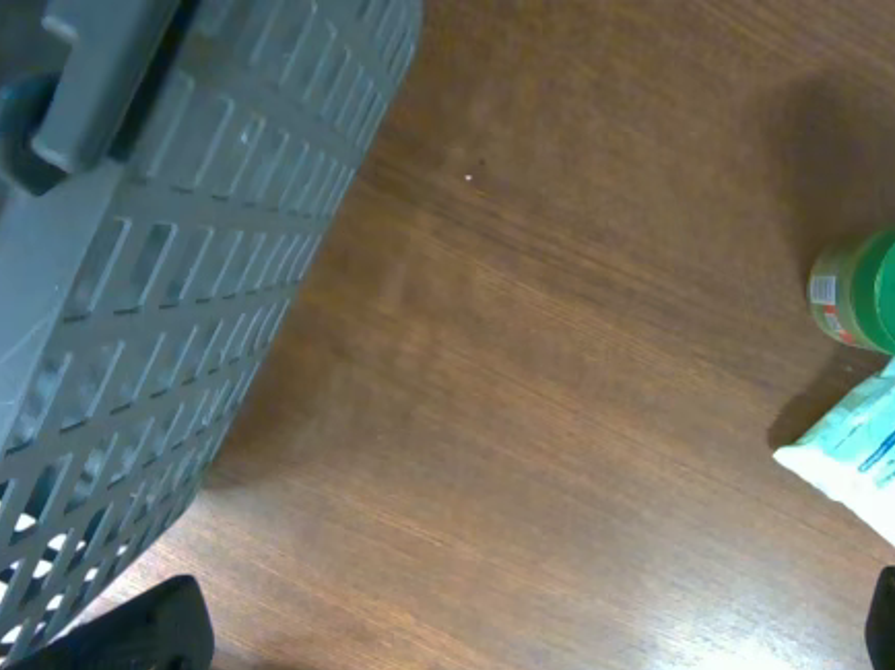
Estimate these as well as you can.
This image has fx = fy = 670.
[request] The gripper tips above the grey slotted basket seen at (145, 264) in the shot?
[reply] no
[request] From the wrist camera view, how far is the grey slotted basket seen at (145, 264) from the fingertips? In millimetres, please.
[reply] 153
